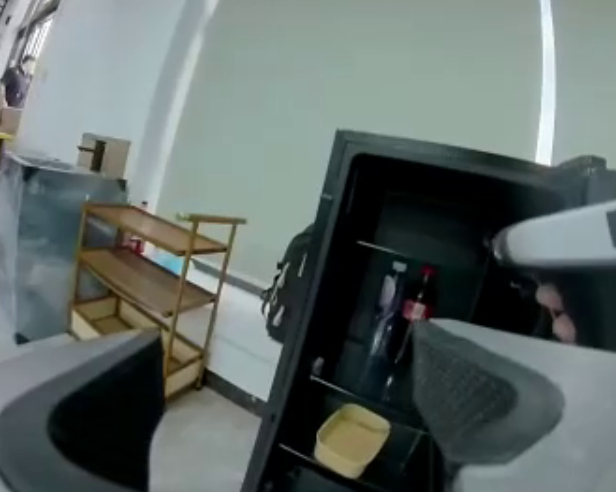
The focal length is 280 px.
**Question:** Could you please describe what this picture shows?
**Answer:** A gripper is in front of an open black fridge-like cabinet holding bottles and a tan container, with a wooden cart and a black backpack nearby.

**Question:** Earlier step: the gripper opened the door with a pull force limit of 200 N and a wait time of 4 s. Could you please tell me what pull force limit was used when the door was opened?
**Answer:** The pull force limit was 200 N.

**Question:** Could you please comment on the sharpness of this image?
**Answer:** Somewhat soft and blurry.

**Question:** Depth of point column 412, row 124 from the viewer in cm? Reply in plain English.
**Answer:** The depth of point column 412, row 124 is 103.9 cm.

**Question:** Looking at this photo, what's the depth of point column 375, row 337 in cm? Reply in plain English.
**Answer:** The depth at point column 375, row 337 is 68.4 cm.

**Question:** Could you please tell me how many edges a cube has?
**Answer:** A cube has 12 edges.

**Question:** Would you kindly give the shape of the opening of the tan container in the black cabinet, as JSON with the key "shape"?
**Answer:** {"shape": "rounded rectangle"}

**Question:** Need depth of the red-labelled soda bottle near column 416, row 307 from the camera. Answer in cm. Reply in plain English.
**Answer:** Measured from the camera, the red-labelled soda bottle near column 416, row 307 is 63.9 cm away.

